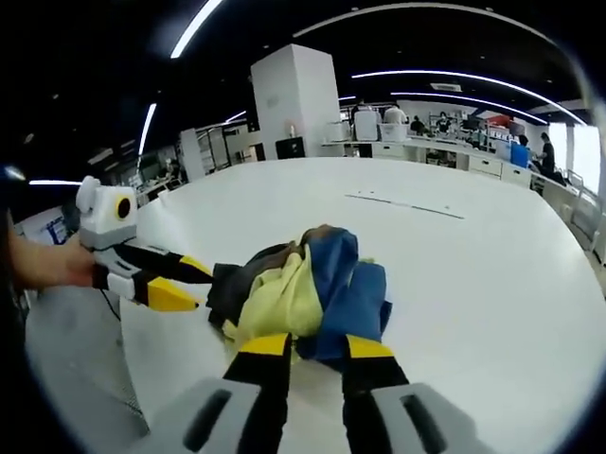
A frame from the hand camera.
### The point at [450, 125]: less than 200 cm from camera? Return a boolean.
False

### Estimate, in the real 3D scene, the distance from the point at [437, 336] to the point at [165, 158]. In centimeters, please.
Approximately 686.8 cm.

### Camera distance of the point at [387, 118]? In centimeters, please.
Approximately 322.8 cm.

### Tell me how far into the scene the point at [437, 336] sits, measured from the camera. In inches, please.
Approximately 5.8 in.

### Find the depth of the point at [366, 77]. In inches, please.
Approximately 155.1 in.

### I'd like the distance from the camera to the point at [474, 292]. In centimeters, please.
Approximately 17.8 cm.

